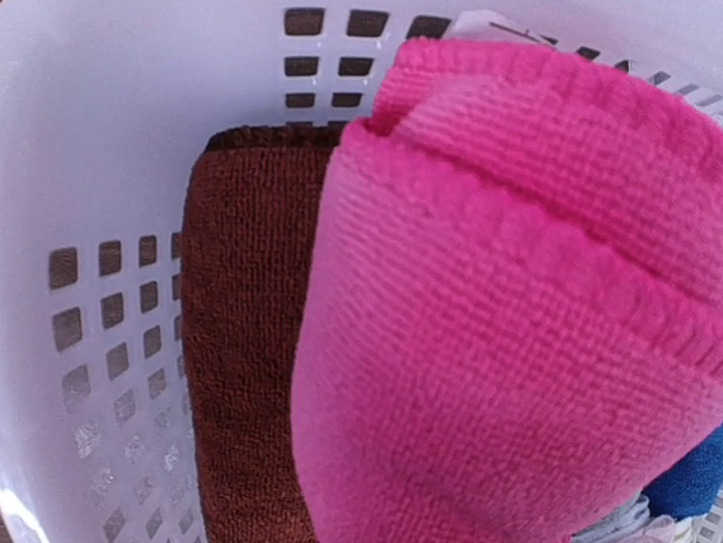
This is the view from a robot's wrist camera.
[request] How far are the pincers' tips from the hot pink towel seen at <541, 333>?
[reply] Around 63 mm.
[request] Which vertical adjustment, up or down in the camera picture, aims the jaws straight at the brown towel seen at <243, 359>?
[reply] Up.
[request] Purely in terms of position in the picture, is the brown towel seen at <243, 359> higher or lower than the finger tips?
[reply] Higher.
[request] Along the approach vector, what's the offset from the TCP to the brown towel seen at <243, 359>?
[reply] Around 11 mm.
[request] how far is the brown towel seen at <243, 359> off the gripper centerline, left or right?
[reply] Left: 37 mm.
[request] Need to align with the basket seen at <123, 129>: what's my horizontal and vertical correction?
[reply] Left: 49 mm / up: 86 mm.
